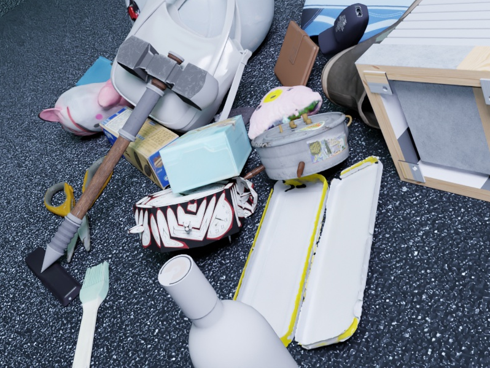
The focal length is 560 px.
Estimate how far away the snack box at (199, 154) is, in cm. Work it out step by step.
Opposite edges: (164, 168), (249, 140)
Physical size across the line of sight ≈ 10.5 cm
Apparent size = √((249 - 164)² + (168 - 140)²) = 89 px
Depth = focal length · physical size / apparent size = 560 · 10.5 / 89 = 66.1 cm
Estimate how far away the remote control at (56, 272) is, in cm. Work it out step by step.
Opposite edges: (30, 252), (74, 298)
Physical size across the line of sight ≈ 8.0 cm
Apparent size = √((74 - 30)² + (298 - 252)²) = 64 px
Depth = focal length · physical size / apparent size = 560 · 8.0 / 64 = 70.0 cm
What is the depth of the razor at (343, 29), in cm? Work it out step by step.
Opposite edges: (322, 53), (367, 8)
Physical size across the line of sight ≈ 7.9 cm
Apparent size = √((367 - 322)² + (53 - 8)²) = 64 px
Depth = focal length · physical size / apparent size = 560 · 7.9 / 64 = 69.1 cm
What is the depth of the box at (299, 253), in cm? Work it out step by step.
Opposite edges: (312, 174), (287, 345)
Physical size across the line of sight ≈ 16.1 cm
Apparent size = √((312 - 287)² + (345 - 174)²) = 173 px
Depth = focal length · physical size / apparent size = 560 · 16.1 / 173 = 52.1 cm
